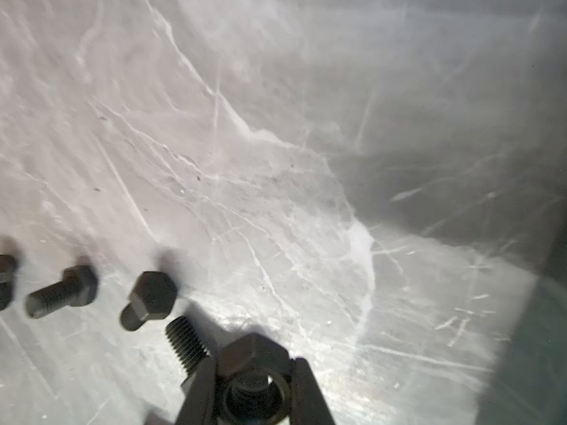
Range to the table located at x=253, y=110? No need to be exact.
about 0.15 metres
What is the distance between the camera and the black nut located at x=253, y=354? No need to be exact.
about 0.09 metres
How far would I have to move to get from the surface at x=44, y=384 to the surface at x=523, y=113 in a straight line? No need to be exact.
about 0.31 metres
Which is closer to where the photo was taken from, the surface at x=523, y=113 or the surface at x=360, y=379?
the surface at x=523, y=113
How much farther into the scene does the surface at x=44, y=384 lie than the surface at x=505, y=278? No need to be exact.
about 0.09 metres
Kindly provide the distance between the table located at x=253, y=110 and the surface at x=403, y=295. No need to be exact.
about 0.10 metres
